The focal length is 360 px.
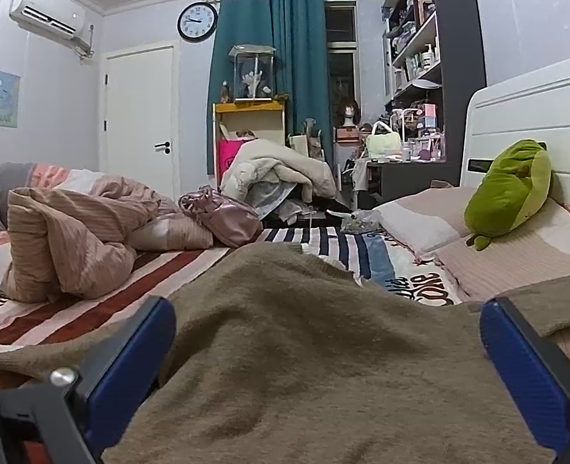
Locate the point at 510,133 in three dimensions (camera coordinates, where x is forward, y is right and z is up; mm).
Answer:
(1124, 838, 353)

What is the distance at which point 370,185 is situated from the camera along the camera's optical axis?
1986mm

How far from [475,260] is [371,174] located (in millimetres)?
1273

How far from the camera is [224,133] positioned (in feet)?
10.278

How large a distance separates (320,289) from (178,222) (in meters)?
0.892

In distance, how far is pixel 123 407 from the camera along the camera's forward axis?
0.084m

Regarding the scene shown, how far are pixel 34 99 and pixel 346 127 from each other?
2854 millimetres

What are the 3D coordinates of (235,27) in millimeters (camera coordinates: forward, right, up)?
(2984, -511, 1882)

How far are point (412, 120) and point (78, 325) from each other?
230.8cm

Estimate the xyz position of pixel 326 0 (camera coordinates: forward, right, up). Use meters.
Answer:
(2.935, 0.347, 2.190)

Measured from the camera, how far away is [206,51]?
10.336 feet

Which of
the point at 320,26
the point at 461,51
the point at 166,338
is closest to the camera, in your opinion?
the point at 166,338

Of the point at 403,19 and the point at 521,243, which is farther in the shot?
the point at 403,19

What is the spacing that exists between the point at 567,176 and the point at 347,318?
2.664 feet

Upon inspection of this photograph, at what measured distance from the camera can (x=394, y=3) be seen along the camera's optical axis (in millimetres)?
2247

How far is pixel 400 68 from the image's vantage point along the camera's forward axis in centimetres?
250.7

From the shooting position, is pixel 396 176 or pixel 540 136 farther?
pixel 396 176

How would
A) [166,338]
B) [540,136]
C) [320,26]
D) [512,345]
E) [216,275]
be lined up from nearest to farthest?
[512,345]
[166,338]
[216,275]
[540,136]
[320,26]

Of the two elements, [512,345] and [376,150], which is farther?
[376,150]

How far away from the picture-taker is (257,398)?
0.423 meters

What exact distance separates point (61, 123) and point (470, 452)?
11.971 ft

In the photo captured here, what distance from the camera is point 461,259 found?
2.708 ft

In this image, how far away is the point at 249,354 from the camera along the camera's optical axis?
1.465 ft
